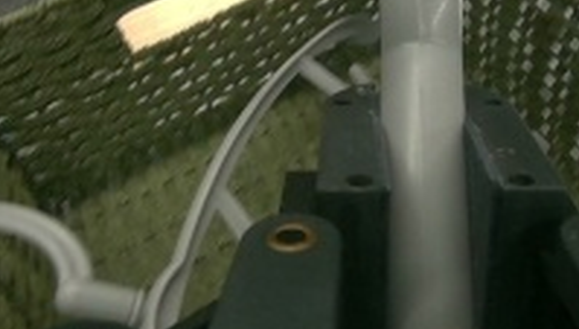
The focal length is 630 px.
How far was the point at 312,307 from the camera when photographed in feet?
0.208

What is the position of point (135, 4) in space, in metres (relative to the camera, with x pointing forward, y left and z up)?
(0.309, 0.074, 0.078)

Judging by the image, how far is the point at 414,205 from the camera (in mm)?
90

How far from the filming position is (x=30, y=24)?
291mm

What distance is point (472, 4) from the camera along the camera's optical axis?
0.314m

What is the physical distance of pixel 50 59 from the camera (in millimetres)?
309

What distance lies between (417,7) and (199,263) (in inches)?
9.67

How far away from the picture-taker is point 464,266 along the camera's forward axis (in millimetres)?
87

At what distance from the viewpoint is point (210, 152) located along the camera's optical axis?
1.208 ft

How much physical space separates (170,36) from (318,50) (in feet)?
0.263

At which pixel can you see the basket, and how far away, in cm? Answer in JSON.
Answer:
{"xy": [36, 80], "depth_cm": 31.4}

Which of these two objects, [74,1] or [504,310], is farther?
[74,1]

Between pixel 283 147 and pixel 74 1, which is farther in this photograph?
pixel 283 147

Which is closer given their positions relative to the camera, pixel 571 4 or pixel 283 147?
pixel 571 4

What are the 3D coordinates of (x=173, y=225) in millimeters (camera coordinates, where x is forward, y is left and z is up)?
(346, 60, -31)

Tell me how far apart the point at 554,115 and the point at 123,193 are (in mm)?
231

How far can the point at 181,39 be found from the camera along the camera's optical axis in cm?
33.6

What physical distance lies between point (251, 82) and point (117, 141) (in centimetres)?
8.0
